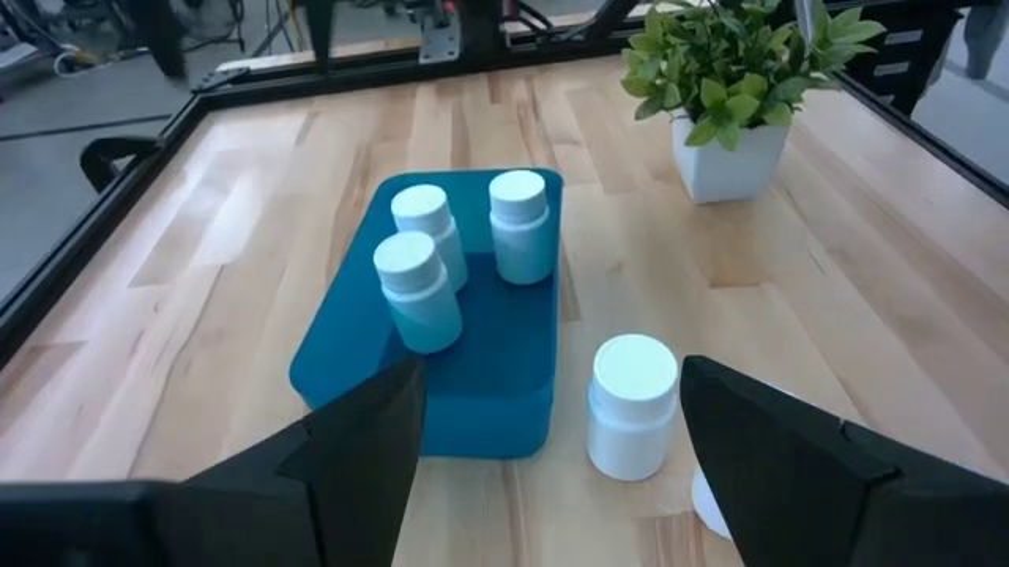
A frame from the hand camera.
### Depth check: which is nearer the camera, the bottle at (412, 270) or the cap at (516, 186)? Answer in a sentence.
The nearer one is the bottle.

### Width across the bottle at (412, 270), please. Answer in a sentence.
I'd estimate 3.7 cm.

### Is the cap at (516, 186)'s width bigger than 6 cm? True or false?
false

